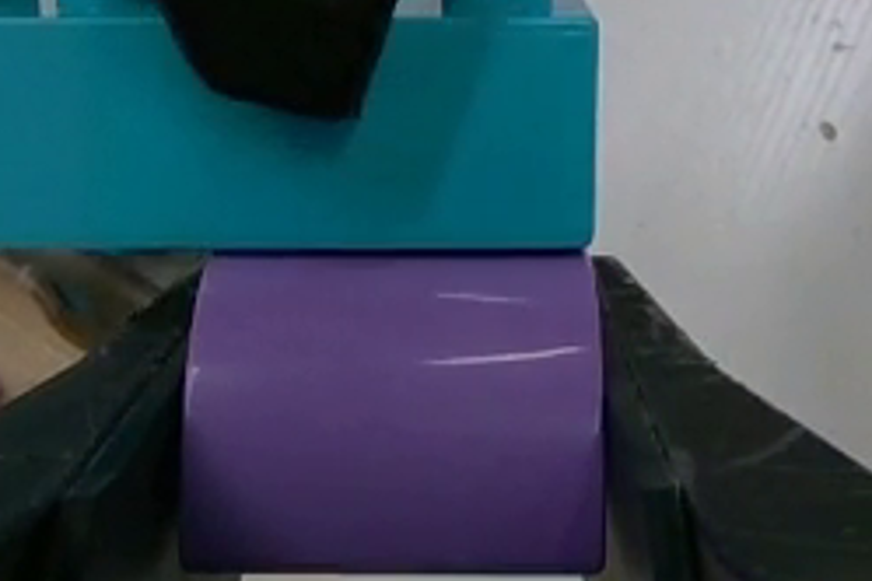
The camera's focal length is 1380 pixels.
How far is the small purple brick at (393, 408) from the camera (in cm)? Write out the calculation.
Physical size ≈ 2.4 cm
Opposite edges: (393, 257), (393, 572)
Size in pixels = 572 - 257 = 315 px
Distance from the camera = focal length · physical size / size in pixels = 1380 · 2.4 / 315 = 10.5 cm
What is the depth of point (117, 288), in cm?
40.7
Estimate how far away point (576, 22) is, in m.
0.106
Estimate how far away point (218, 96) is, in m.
0.108
